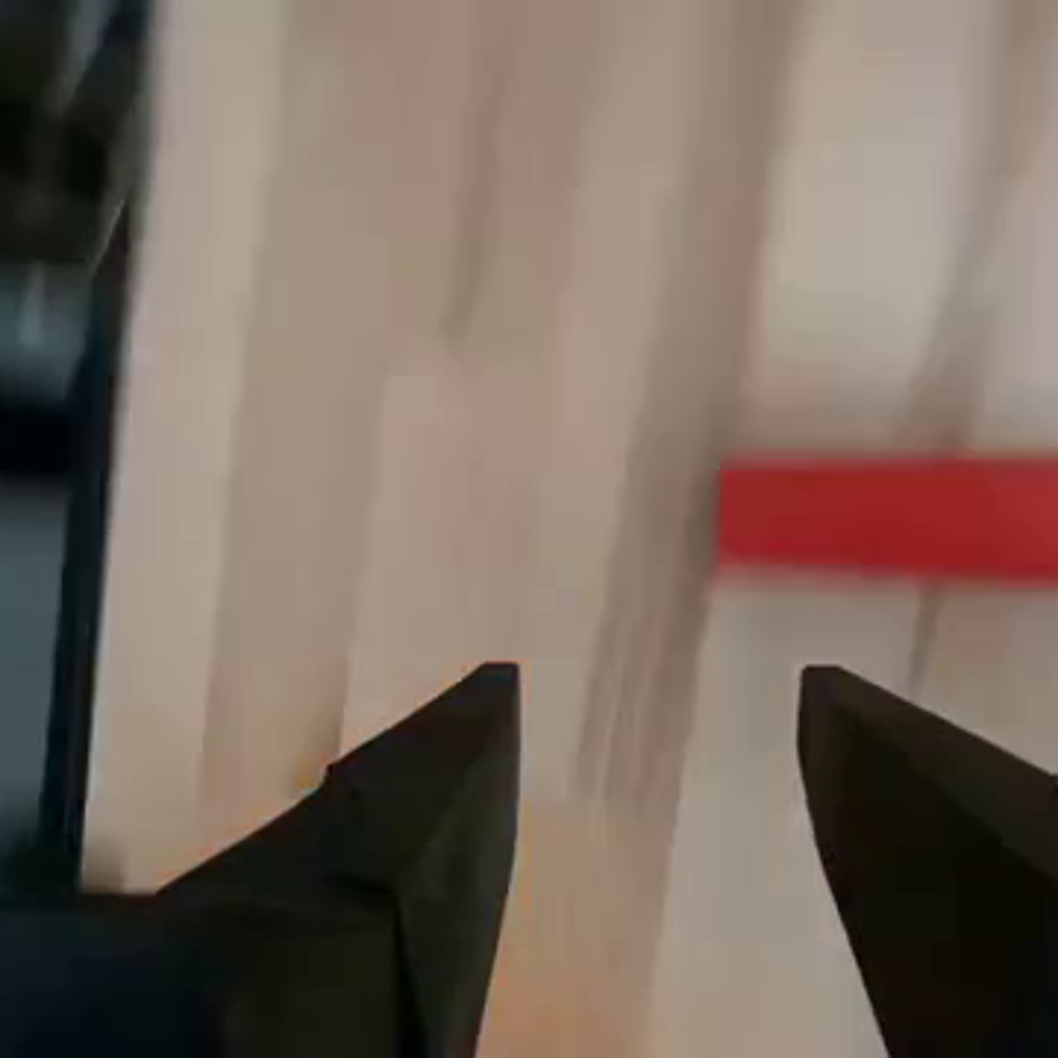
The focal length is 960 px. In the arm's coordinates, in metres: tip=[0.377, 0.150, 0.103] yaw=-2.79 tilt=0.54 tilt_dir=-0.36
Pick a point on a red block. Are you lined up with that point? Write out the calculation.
Red block: pixel (915, 515)
Where the gripper would land: (836, 612)
Gap right in the image ≈ 0.017 m
Gap up in the image ≈ 0.021 m
Image right, in the arm's axes = (cos(yaw), sin(yaw)) = (cos(-2.79), sin(-2.79)) = (-0.939, -0.344)
Image up, in the arm's axes = (-sin(yaw), cos(yaw)) = (0.344, -0.939)
Move = gap right × image right + gap up × image up = 0.017 × (-0.939, -0.344) + 0.021 × (0.344, -0.939) = (-0.009, -0.026) m
New position = tip + move = (0.377, 0.150) + (-0.009, -0.026) = (0.368, 0.124) m
Distance to move = √((-0.009)² + (-0.026)²) = 0.028 m
Lined up (within 0.02 m)? 0.028 ≥ 0.02, so no
